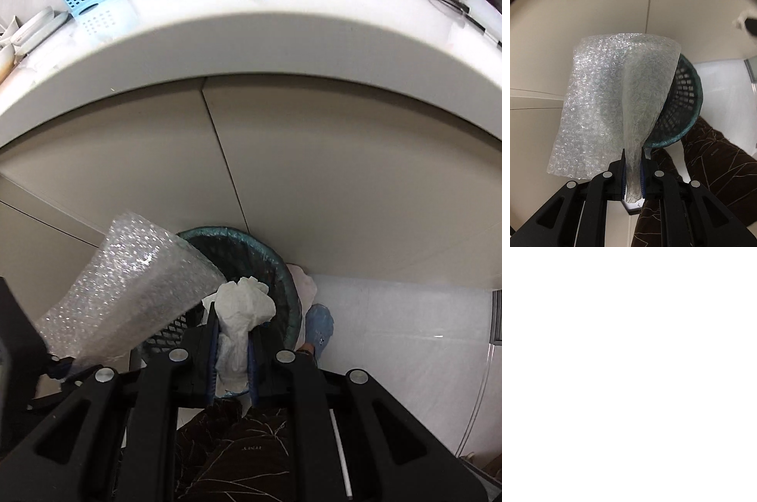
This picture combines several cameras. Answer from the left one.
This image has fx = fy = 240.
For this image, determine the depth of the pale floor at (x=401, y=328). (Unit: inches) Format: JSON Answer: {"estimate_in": 30.2}
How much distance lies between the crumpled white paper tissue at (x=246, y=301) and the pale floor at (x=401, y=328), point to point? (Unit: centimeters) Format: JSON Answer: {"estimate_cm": 94.0}
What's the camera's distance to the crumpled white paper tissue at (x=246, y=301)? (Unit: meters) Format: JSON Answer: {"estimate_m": 0.103}
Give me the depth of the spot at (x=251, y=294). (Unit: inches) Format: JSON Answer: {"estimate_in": 4.2}
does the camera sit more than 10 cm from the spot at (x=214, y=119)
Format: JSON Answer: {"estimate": true}
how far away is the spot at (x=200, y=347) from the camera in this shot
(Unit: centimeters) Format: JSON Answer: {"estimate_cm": 8.2}
